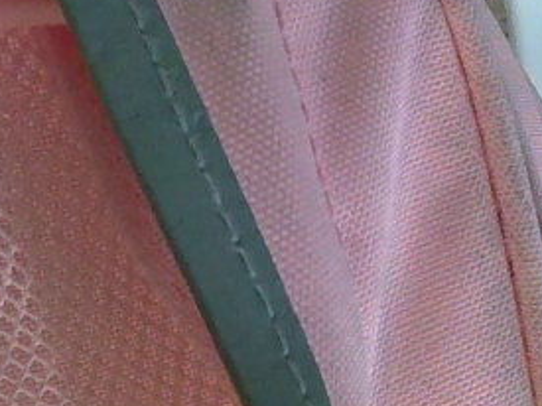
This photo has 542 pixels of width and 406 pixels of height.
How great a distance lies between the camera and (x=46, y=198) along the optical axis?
4.42 inches

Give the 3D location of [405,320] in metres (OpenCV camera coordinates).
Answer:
(0.024, 0.021, 0.136)

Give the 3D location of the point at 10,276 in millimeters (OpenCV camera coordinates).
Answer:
(-38, 11, 114)

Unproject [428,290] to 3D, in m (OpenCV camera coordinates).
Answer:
(0.029, 0.016, 0.137)

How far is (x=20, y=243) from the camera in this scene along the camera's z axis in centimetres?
11.4

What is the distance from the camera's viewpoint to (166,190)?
8.3 cm

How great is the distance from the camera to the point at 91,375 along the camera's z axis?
0.114 metres

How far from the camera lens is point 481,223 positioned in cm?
13.7

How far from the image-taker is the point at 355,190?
129 mm

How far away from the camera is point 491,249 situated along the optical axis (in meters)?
0.138

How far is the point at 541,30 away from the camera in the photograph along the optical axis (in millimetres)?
374

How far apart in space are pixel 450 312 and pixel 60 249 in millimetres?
69

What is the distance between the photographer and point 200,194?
84mm
